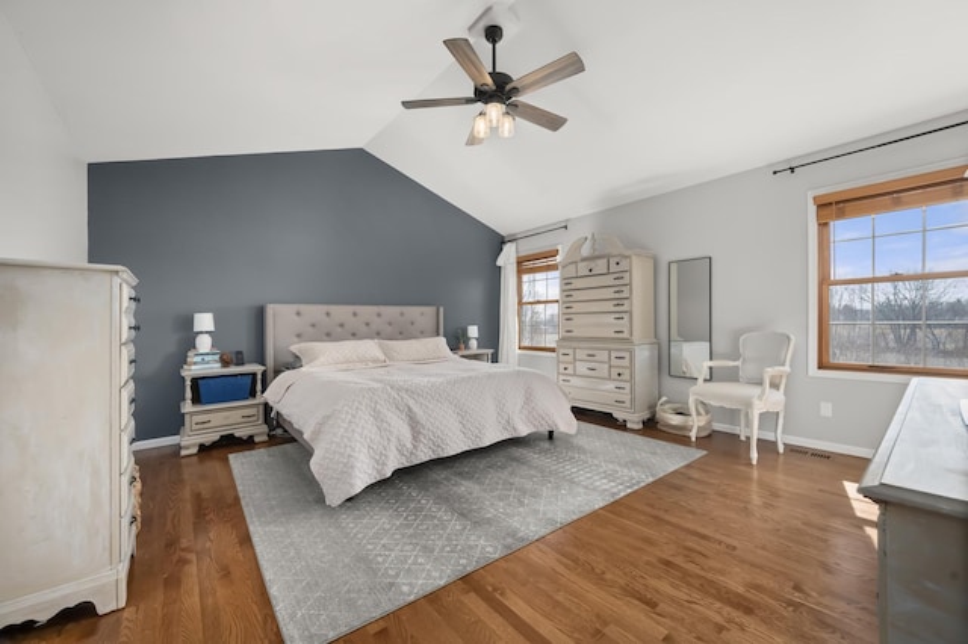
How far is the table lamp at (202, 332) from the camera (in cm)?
364.8
